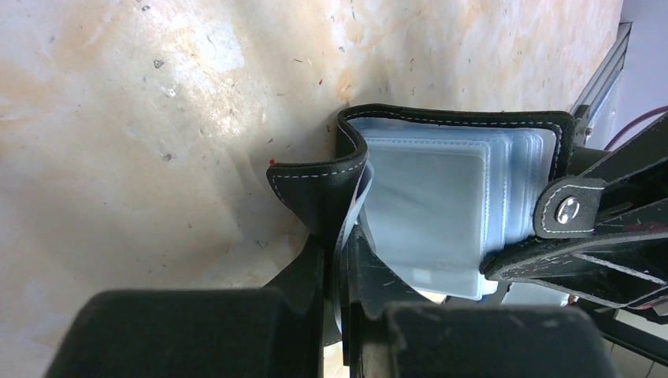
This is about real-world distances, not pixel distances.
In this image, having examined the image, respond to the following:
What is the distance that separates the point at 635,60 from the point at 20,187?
0.757 meters

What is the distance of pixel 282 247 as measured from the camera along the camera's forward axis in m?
0.141

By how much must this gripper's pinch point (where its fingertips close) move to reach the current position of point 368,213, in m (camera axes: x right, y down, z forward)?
(0.013, -0.008, 0.011)

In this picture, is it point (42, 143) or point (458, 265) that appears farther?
point (458, 265)

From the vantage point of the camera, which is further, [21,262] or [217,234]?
[217,234]

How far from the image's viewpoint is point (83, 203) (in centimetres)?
8.8

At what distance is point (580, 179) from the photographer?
11.4cm

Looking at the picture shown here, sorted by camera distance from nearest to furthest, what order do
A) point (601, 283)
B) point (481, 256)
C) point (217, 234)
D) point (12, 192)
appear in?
point (12, 192)
point (217, 234)
point (481, 256)
point (601, 283)

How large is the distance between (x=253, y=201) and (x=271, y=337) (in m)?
0.090

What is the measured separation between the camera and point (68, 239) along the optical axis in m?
0.088

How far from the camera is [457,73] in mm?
204

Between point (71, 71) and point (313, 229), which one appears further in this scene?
point (313, 229)

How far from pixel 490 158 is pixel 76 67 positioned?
128 millimetres

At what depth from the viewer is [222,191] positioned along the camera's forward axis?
0.116 metres

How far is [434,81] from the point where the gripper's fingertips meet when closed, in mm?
103

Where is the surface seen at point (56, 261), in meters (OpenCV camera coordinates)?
(-0.074, 0.019, 0.088)

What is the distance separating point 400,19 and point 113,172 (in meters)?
0.133

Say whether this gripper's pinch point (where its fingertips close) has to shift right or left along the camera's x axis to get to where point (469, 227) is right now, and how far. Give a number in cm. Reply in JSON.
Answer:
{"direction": "right", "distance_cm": 5.3}

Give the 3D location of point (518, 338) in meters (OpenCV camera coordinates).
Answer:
(0.017, 0.014, 0.032)

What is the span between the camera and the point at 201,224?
113 mm

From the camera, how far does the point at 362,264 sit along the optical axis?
104mm

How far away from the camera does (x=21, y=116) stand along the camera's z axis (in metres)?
0.076

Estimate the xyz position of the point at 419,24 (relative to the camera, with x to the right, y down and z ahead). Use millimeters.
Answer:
(39, -81, 167)

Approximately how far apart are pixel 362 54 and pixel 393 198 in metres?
0.063

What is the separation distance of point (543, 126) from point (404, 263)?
0.268 feet

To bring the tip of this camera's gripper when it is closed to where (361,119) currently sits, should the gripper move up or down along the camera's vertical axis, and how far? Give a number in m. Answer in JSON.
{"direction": "up", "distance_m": 0.049}

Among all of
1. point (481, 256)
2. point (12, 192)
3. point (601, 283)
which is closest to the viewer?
point (12, 192)
